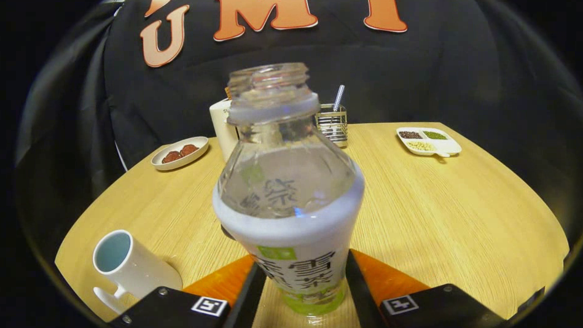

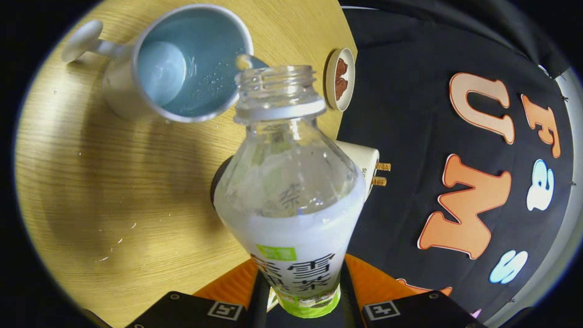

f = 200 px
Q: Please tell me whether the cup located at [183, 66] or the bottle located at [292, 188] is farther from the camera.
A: The cup.
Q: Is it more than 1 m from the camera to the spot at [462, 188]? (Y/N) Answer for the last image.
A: N.
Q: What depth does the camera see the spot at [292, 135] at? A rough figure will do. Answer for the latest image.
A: 0.07 m.
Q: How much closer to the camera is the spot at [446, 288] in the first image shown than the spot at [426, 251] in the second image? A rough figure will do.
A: 0.42 m.
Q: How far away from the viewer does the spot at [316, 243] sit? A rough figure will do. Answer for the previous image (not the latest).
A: 0.07 m.
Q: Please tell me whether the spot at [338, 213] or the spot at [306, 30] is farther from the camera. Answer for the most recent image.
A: The spot at [306, 30].
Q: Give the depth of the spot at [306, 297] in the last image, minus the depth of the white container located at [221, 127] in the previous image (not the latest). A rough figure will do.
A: -0.28 m.
